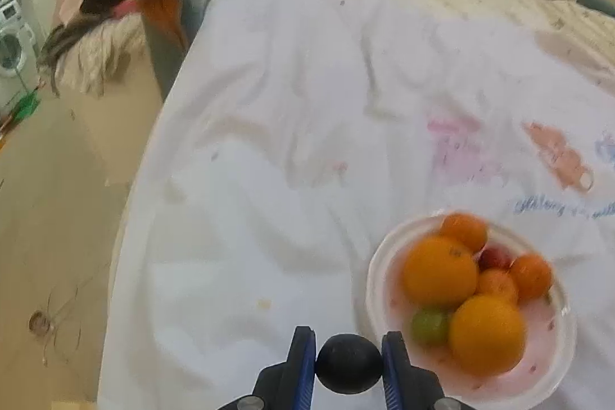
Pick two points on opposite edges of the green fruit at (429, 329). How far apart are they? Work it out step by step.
Actual span ~ 3.0 cm
Edges: (429, 308), (429, 346)
Span in the image = 346 - 308 = 38 px
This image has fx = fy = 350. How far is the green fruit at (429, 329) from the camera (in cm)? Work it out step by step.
Depth = focal length * actual span / span in the image = 350 * 3.0 / 38 = 27.6 cm
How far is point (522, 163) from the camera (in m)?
0.39
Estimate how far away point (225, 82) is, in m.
0.38
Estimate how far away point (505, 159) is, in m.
0.40
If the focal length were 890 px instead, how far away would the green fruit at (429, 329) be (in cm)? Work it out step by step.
Depth = focal length * actual span / span in the image = 890 * 3.0 / 38 = 70.3 cm
